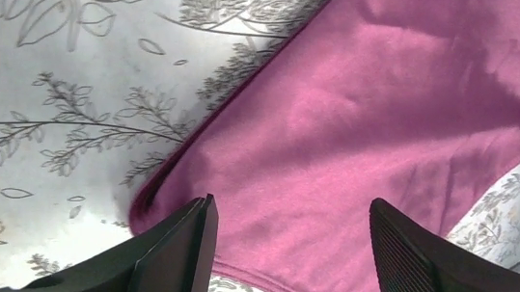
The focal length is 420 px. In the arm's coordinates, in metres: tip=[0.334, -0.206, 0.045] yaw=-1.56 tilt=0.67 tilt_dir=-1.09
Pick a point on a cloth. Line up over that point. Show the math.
Cloth: pixel (346, 128)
Where the gripper would land: (242, 157)
Gap right in the picture ≈ 0.057 m
Gap up in the picture ≈ -0.006 m (measured in the arm's xy plane; from this camera angle, the point appears above the landing spot)
Picture right, in the arm's axes = (cos(yaw), sin(yaw)) = (cos(-1.56), sin(-1.56)) = (0.011, -1.000)
Picture up, in the arm's axes = (-sin(yaw), cos(yaw)) = (1.000, 0.011)
Move = gap right * picture right + gap up * picture up = 0.057 * (0.011, -1.000) + (-0.006) * (1.000, 0.011) = (-0.005, -0.057) m
Target = tip + move = (0.334, -0.206) + (-0.005, -0.057) = (0.329, -0.263) m
Distance to move = sqrt((-0.005)^2 + (-0.057)^2) = 0.057 m
Lined up before moving (within 0.02 m)? 0.057 >= 0.02, so no
